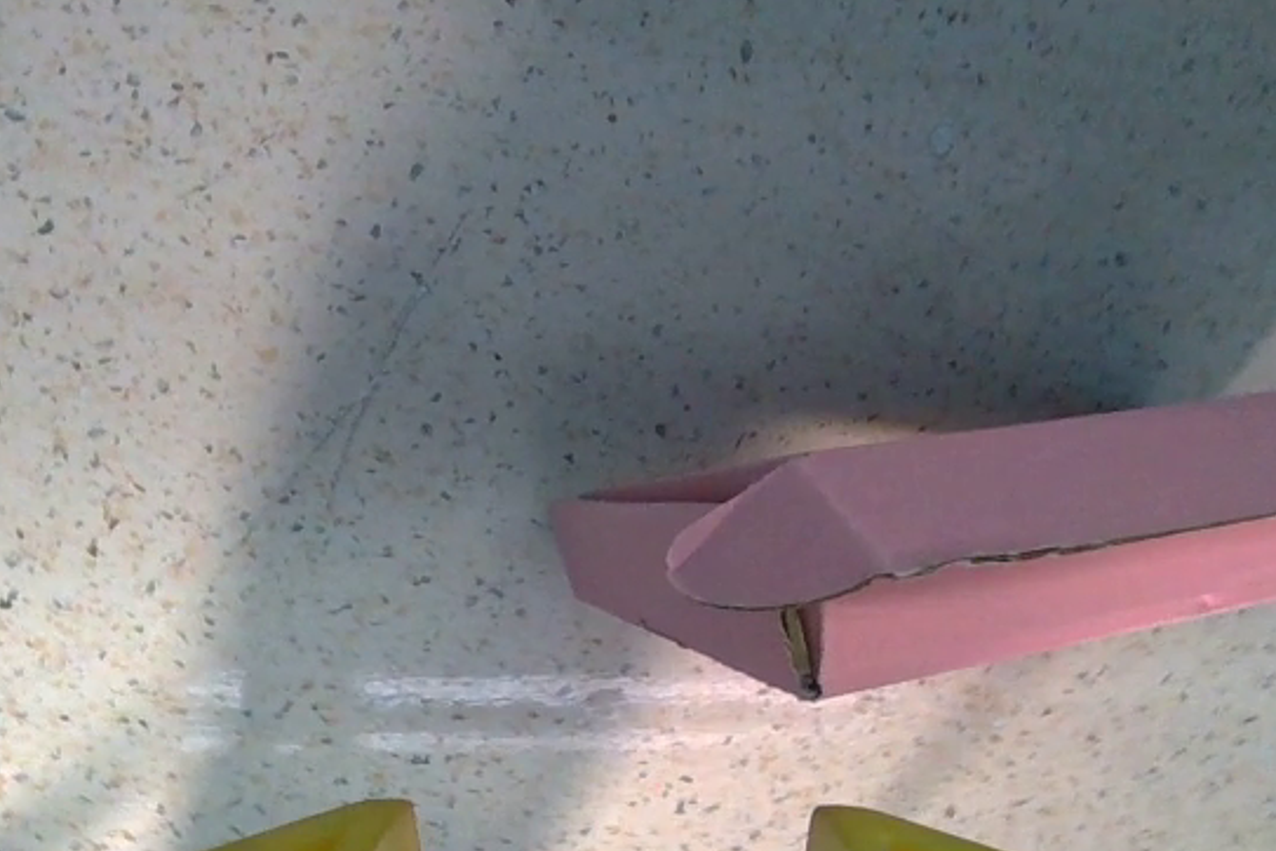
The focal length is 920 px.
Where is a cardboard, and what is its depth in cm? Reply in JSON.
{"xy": [830, 572], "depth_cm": 10.8}
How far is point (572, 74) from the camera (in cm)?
24.0
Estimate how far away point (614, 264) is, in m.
0.25
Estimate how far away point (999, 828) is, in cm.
32.9
